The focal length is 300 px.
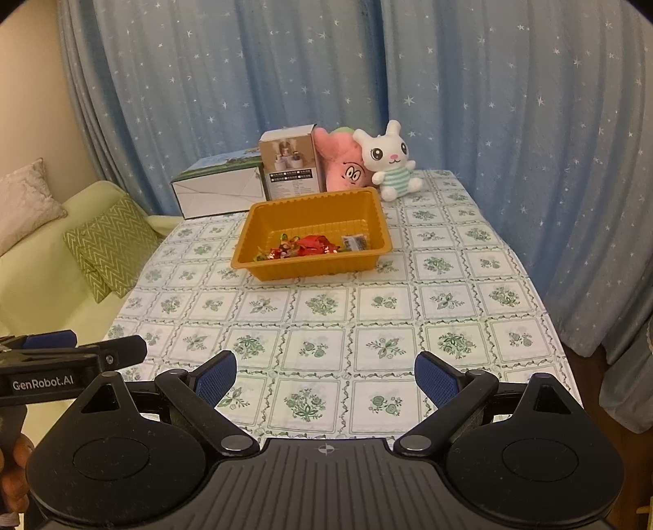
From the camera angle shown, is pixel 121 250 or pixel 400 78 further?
pixel 121 250

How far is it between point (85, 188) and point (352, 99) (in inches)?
56.93

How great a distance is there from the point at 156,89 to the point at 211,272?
101.8 cm

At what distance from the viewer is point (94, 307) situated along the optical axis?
110.6 centimetres

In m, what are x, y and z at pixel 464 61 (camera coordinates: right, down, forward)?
(0.396, -0.631, 0.634)

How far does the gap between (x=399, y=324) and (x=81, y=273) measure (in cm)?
144.2

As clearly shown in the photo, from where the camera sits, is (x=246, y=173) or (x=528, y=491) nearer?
(x=528, y=491)

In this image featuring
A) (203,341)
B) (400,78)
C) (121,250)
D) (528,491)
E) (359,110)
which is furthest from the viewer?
(121,250)

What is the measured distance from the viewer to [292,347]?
434 millimetres

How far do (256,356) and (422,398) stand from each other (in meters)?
0.240

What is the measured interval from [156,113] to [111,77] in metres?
0.362

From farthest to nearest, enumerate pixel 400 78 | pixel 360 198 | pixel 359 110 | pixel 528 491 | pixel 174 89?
pixel 174 89, pixel 359 110, pixel 400 78, pixel 360 198, pixel 528 491

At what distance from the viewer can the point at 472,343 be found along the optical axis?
1.267 feet

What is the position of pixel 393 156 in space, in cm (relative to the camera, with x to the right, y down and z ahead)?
(15.7, -29.1, 65.5)

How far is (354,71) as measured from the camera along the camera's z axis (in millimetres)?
698

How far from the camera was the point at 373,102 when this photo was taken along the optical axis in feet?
2.477

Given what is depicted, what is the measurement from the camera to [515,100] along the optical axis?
2.104 feet

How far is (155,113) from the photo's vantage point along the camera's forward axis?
1.067m

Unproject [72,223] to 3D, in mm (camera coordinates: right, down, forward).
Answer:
(-1183, -274, 1039)

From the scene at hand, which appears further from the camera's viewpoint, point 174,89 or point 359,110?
point 174,89

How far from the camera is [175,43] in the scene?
79.9 cm

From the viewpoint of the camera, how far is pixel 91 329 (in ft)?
3.278

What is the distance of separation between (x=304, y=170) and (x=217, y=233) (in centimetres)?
26.5
